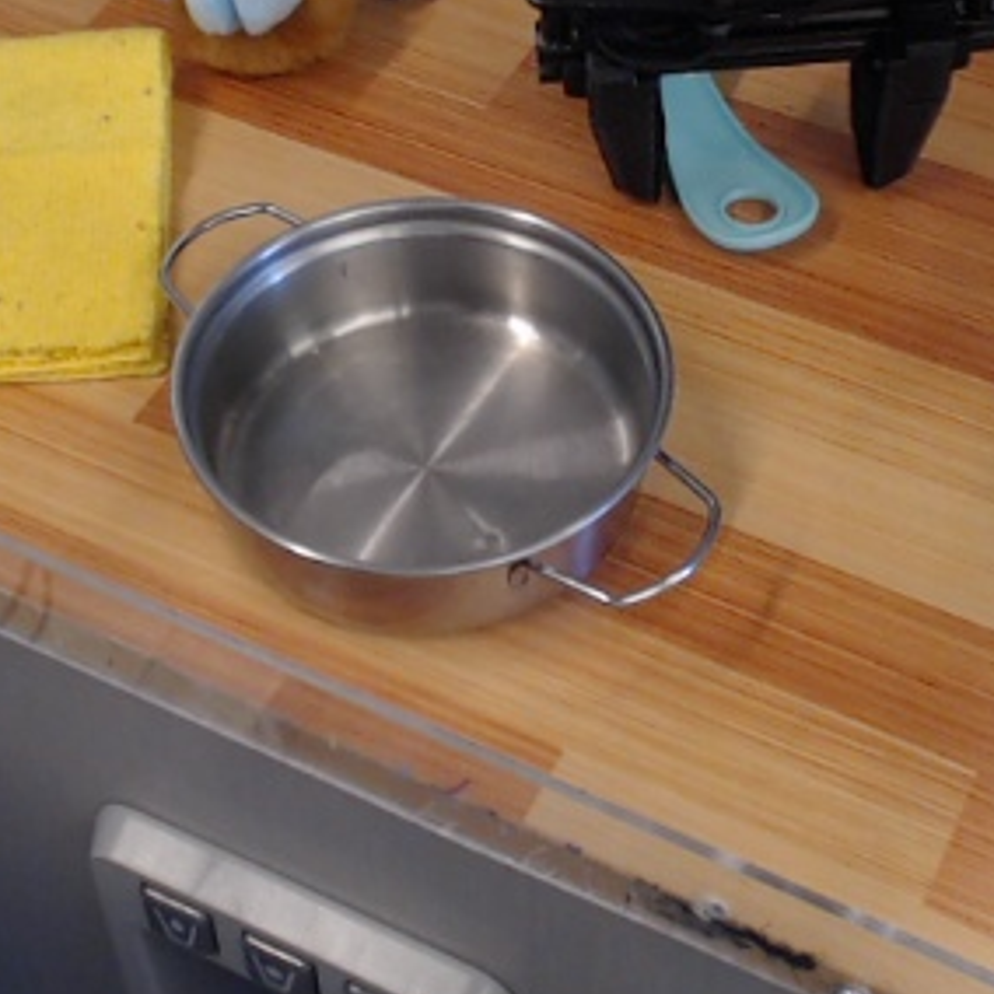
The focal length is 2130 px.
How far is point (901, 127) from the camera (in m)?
0.473
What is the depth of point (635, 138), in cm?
47.1
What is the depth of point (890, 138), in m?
0.476
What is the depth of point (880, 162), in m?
0.485
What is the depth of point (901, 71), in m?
0.456
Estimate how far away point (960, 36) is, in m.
0.462
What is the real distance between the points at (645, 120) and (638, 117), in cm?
0.2
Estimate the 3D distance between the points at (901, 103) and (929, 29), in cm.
1.9
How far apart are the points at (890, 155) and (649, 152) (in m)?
0.055
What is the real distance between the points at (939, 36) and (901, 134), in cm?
3.0
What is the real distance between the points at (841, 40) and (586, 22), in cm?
5.6
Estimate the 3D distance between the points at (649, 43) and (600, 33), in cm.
1.2
